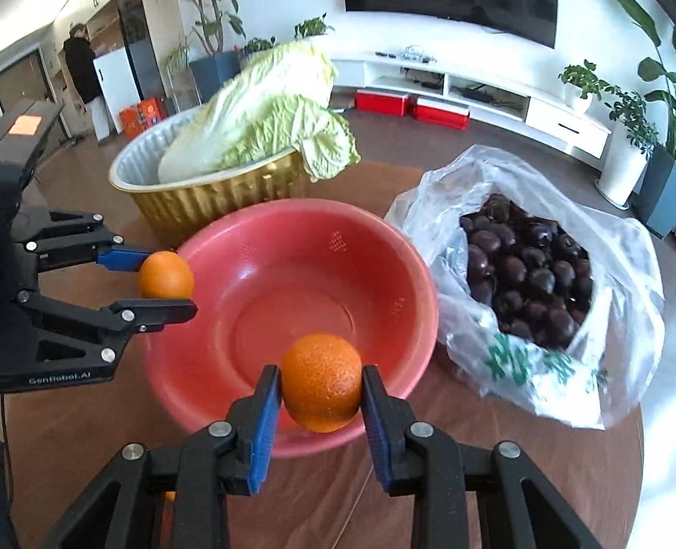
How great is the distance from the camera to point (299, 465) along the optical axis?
0.520 feet

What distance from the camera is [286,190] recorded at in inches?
11.01

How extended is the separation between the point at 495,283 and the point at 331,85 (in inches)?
8.92

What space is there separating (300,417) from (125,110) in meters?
3.05

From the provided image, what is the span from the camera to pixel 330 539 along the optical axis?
0.410ft

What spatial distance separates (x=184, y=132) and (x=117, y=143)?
2977 millimetres

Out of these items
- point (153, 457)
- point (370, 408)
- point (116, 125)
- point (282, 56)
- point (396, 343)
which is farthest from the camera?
point (116, 125)

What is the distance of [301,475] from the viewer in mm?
154

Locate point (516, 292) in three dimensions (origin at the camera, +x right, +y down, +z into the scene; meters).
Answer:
(0.147, 0.012, 0.213)

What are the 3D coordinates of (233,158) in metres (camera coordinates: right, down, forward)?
(-0.086, -0.100, 0.228)

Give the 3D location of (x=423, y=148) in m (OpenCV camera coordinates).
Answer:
(0.452, -0.664, 1.419)

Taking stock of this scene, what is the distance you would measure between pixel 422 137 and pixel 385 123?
0.867 feet

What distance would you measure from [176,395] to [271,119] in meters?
0.20

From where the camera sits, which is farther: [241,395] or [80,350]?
[241,395]

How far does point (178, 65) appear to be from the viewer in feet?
5.97

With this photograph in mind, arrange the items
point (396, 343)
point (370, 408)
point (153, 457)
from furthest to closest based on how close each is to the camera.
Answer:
point (396, 343) → point (370, 408) → point (153, 457)

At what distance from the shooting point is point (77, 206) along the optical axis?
4.730 feet

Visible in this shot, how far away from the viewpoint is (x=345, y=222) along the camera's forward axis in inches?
9.16

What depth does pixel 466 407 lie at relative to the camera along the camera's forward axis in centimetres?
18.0

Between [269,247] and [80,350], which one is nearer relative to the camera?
[80,350]

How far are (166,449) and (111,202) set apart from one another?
1922 mm

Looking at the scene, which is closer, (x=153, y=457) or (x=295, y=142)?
(x=153, y=457)

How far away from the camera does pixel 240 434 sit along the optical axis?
0.222 feet
